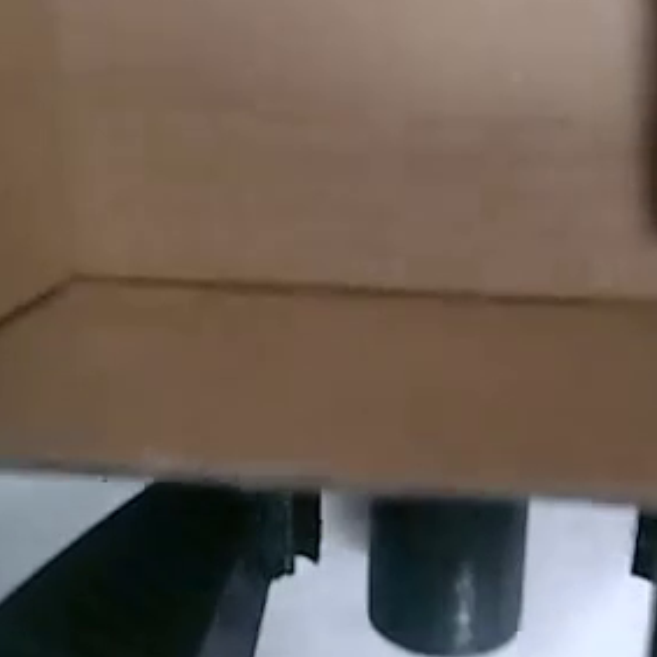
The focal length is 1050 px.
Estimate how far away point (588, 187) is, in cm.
11.9
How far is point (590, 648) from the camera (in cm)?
14.0
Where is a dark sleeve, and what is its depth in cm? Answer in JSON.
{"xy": [448, 576], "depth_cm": 11.5}
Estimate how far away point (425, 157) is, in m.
0.120
